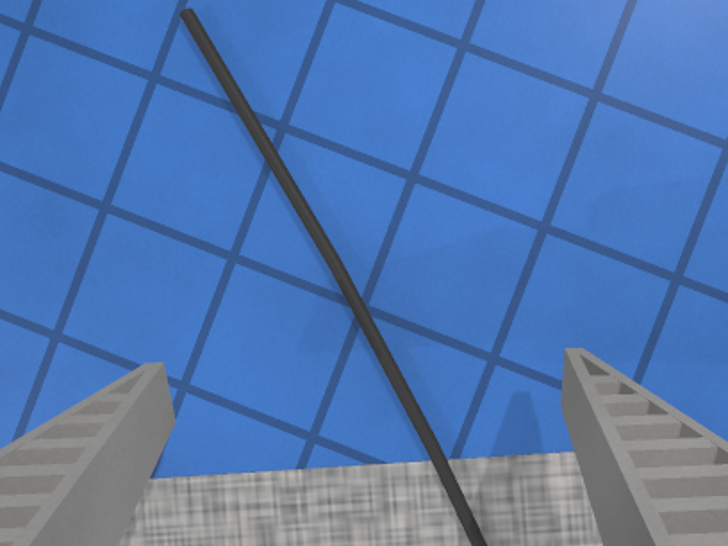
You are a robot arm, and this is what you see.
[INFO] measured fingertip distance to the spot at pixel 473,134 (centimetres): 6
